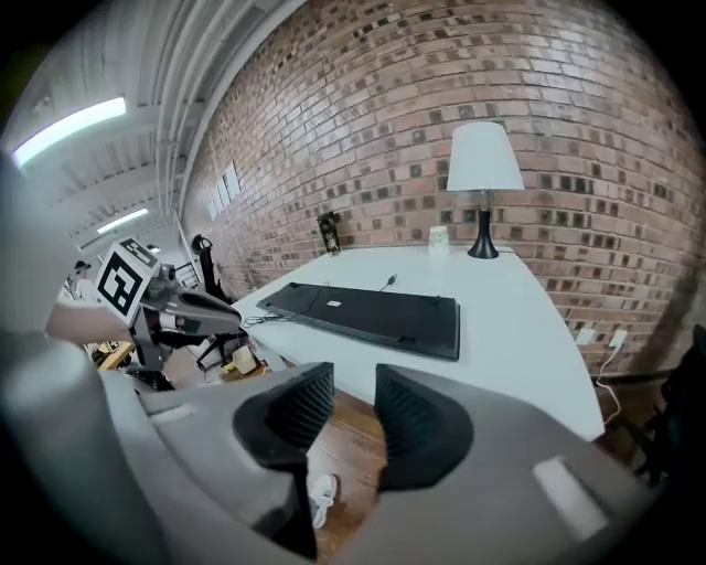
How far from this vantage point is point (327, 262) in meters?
0.70

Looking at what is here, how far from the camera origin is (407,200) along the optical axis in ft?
1.94

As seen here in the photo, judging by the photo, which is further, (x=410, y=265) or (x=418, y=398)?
(x=410, y=265)

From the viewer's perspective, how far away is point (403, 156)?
0.52 meters

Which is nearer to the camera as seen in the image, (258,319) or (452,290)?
(452,290)

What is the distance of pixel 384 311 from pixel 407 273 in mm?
206

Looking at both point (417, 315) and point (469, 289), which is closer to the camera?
point (417, 315)

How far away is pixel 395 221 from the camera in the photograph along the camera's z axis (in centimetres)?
65.6

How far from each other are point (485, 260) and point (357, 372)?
45.7cm

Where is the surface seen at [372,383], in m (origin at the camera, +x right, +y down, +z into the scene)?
(0.021, 0.120, 0.177)

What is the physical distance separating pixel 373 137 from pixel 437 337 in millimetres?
725

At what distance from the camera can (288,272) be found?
1236 millimetres

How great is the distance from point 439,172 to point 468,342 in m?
0.57

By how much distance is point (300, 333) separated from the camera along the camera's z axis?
0.949 ft

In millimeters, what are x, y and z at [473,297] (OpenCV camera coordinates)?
(227, 30, 276)

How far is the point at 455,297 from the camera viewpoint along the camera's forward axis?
29.2 cm

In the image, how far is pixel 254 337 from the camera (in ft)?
1.07
